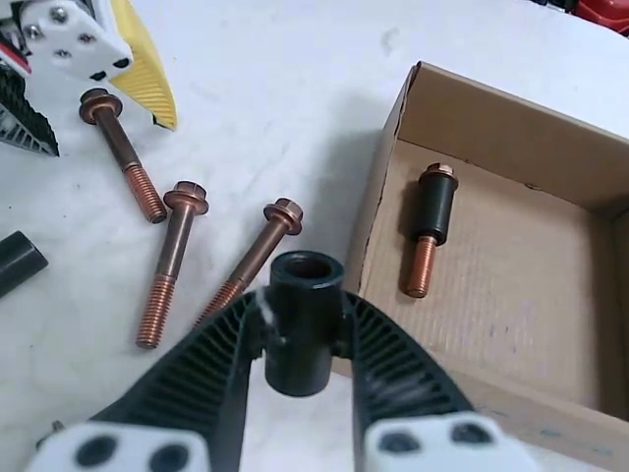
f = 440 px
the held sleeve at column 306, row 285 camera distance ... 11 cm
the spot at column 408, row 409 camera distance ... 9 cm
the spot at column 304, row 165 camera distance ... 26 cm
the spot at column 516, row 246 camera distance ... 27 cm
